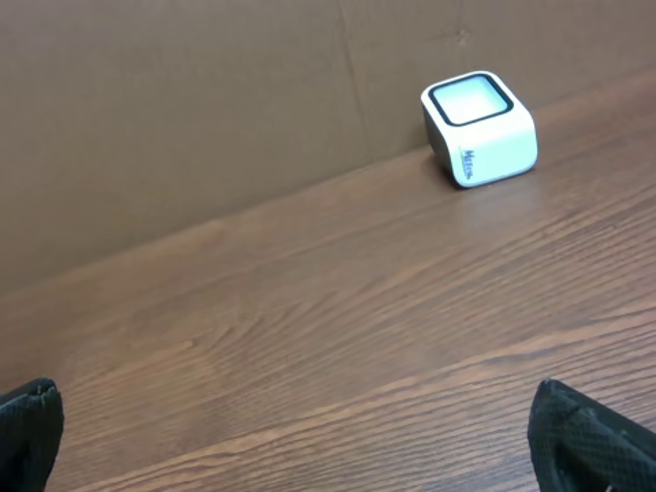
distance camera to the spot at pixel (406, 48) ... 57.9 cm
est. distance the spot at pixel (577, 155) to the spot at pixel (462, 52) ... 20.4 cm
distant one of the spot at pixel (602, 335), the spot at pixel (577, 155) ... the spot at pixel (577, 155)
